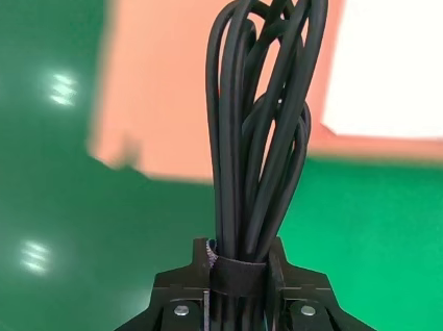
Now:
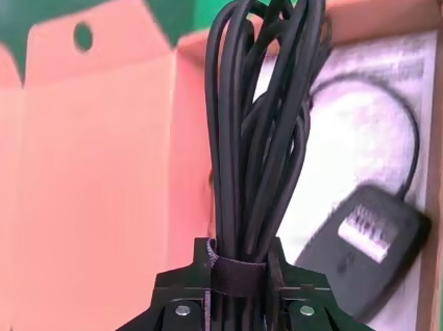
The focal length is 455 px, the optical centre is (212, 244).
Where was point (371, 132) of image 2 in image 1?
out of view
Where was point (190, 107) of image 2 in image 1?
out of view
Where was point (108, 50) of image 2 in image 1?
out of view
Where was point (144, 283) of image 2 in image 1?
hidden
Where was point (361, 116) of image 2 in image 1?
out of view
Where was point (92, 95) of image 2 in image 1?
out of view
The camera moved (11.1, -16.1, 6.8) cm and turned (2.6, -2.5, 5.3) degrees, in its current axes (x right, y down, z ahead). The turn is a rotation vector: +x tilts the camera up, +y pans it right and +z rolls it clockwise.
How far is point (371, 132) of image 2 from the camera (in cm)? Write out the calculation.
Match in image 1: out of view, so can't triangulate
Depth ≈ 28.1 cm
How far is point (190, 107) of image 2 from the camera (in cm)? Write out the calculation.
Match in image 1: out of view, so can't triangulate
Depth ≈ 33.0 cm
